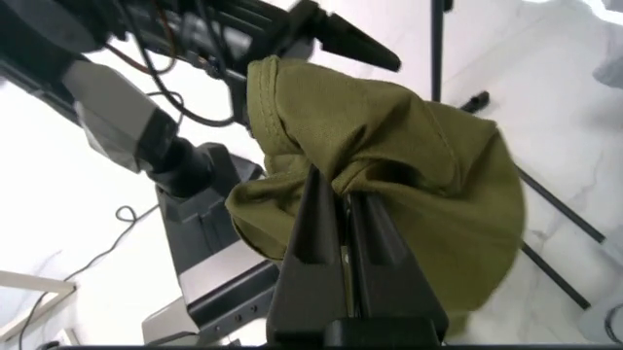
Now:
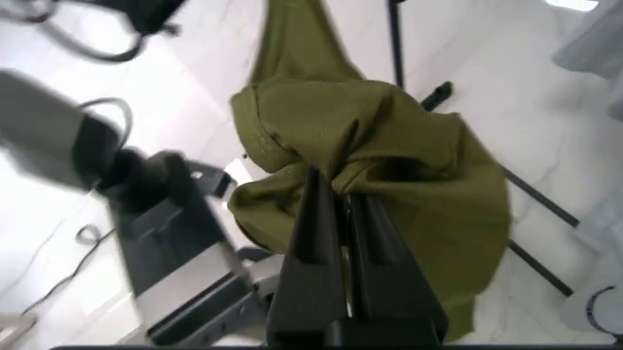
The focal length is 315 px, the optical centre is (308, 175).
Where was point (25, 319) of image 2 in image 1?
[66, 286]
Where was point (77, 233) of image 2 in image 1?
[116, 212]
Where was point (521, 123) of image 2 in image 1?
[556, 138]
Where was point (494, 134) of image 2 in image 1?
[528, 147]
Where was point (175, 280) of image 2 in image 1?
[218, 260]
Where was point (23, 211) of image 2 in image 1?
[69, 187]
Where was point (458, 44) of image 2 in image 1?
[496, 54]
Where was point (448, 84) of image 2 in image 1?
[485, 94]
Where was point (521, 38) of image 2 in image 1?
[564, 51]
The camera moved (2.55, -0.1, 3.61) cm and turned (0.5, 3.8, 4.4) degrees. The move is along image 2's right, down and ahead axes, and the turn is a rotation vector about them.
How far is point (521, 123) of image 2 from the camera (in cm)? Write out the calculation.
In image 1: (556, 138)
Lens distortion: small
Without the rotation = (556, 138) rotated by (-0.5, -3.8, -4.4) degrees = (520, 125)
Parallax in y = 125 - 123 = 2 px, too small to triangulate
Estimated depth ≈ 88.0 cm
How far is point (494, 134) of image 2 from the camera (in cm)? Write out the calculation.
In image 1: (528, 147)
Lens distortion: small
Without the rotation = (528, 147) rotated by (-0.5, -3.8, -4.4) degrees = (496, 136)
Parallax in x = 496 - 494 = 2 px, too small to triangulate
Estimated depth ≈ 88.9 cm
